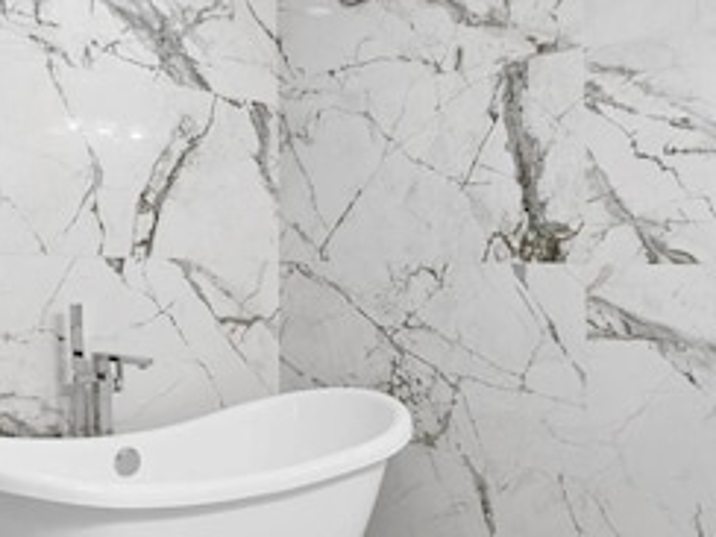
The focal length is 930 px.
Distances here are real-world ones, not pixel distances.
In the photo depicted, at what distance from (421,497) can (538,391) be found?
55 cm

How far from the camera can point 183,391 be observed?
3088mm

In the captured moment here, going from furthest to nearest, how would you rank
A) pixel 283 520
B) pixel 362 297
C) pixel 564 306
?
pixel 362 297 → pixel 564 306 → pixel 283 520

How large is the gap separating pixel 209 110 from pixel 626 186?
1403mm

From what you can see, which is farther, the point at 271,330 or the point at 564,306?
the point at 271,330

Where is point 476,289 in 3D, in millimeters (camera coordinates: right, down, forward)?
(339, 64, 2854)

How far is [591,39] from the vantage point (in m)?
2.61

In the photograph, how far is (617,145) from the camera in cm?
256

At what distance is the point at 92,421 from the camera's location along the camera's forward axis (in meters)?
2.65

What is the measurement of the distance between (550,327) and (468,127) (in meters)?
0.65

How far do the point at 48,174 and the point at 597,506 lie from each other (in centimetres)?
181

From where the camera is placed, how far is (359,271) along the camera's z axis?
316 centimetres

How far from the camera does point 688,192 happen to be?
243 cm

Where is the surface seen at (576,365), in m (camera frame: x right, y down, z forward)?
(0.58, 0.27, 2.63)

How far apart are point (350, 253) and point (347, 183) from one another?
0.79 feet

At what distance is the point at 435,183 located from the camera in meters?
2.95

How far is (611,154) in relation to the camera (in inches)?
101

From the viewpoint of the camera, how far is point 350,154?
3195 mm

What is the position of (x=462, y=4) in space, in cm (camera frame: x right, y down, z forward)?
(30, -79, 289)

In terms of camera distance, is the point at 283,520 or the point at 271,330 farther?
the point at 271,330

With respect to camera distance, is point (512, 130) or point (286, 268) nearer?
point (512, 130)

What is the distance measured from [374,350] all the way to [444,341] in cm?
29

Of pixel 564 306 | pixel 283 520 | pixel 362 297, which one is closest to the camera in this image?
pixel 283 520
